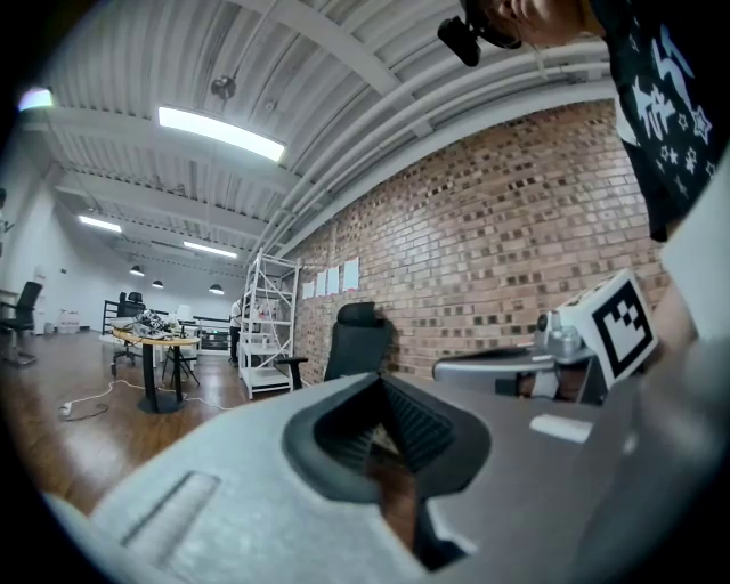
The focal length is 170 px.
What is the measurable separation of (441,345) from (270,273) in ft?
8.969

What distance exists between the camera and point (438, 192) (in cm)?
103.5

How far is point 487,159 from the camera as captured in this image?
803 millimetres

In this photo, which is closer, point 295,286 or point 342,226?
point 342,226

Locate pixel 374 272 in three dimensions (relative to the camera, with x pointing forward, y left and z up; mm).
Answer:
(1328, -33, 145)

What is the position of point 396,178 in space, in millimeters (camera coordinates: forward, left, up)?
(1335, -225, 978)

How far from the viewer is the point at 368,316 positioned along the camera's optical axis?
1.114m

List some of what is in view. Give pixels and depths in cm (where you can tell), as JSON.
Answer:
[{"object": "shelving", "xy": [268, 325]}, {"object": "office chair", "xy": [356, 343], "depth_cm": 112.8}]

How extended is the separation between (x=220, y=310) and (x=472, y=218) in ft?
17.536

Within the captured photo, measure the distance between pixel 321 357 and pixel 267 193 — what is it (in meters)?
2.437

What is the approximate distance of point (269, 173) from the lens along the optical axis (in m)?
1.617

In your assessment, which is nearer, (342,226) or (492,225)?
(492,225)

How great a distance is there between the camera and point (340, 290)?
1.594 m

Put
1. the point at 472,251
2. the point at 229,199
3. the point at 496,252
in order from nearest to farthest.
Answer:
the point at 496,252
the point at 472,251
the point at 229,199

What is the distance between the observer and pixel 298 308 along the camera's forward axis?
219.4 centimetres

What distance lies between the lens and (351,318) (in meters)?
1.187

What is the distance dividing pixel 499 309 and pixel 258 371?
298.2 cm

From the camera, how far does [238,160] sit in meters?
1.339
